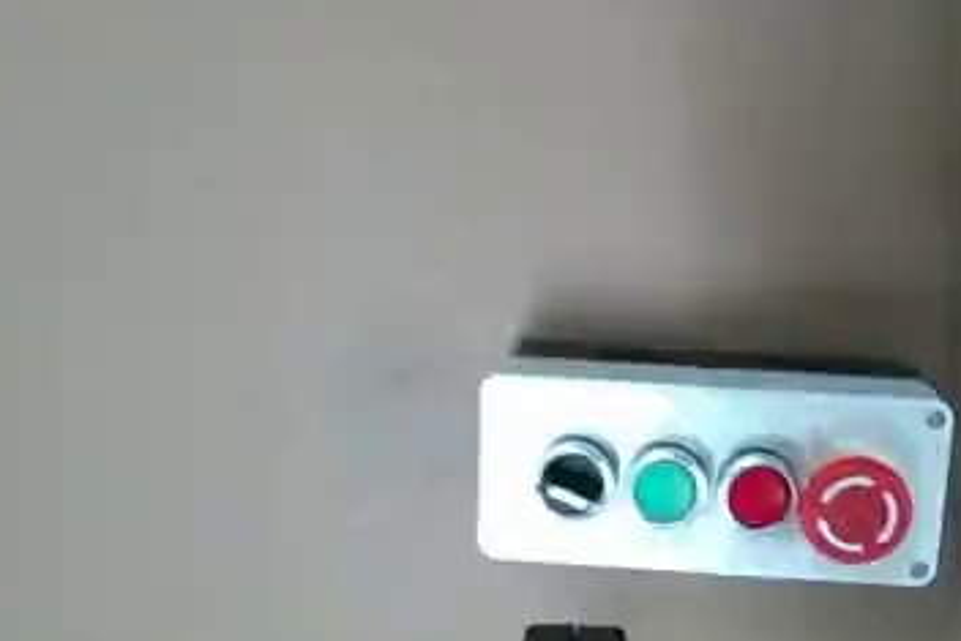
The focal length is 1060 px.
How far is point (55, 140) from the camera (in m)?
0.438
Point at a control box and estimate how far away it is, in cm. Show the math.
Location: (615, 462)
Edge pixels: (480, 458), (946, 483)
Span in pixels = sqrt((946 - 480)^2 + (483 - 458)^2) = 467 px
Physical span ≈ 16.9 cm
Distance from the camera = focal length * physical span / span in pixels = 1060 * 16.9 / 467 = 38.4 cm
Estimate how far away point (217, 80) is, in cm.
43.1
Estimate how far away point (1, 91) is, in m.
0.435
